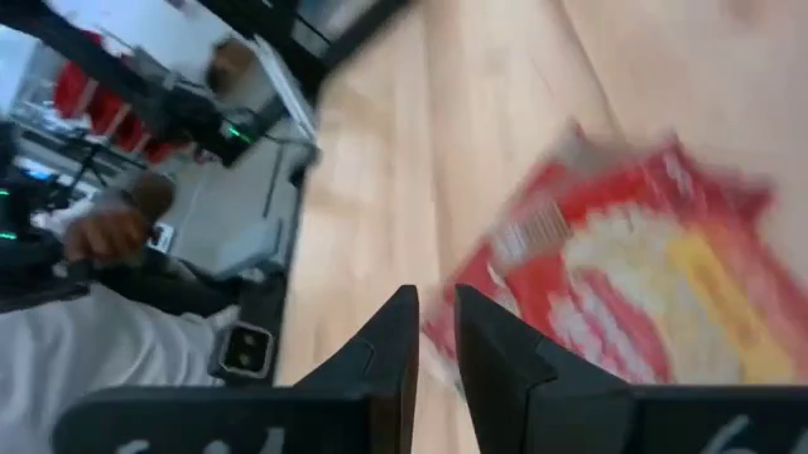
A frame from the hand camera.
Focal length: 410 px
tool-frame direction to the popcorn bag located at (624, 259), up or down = down
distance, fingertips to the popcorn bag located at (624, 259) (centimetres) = 12.0
